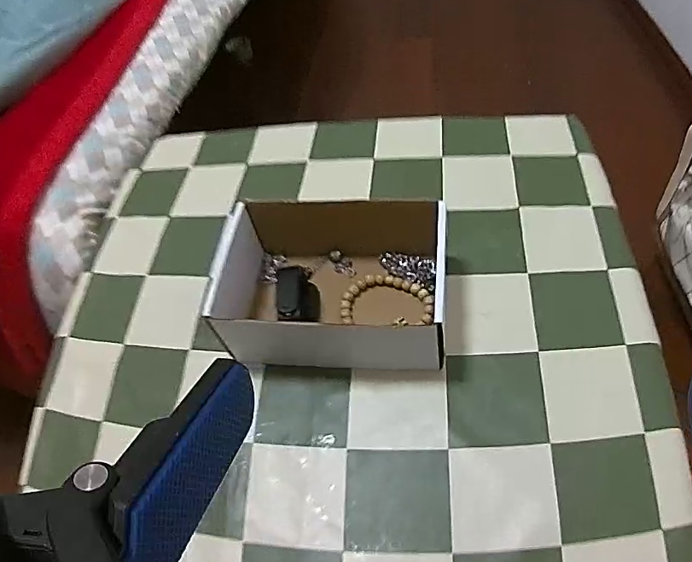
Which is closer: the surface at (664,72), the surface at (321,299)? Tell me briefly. The nearer one is the surface at (321,299).
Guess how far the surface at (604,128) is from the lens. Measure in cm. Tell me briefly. Looks like 121.4 centimeters.
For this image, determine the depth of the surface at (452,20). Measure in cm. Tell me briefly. Roughly 163.8 centimeters.
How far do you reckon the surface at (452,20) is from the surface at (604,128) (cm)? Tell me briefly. Straight line: 73.7 centimeters.
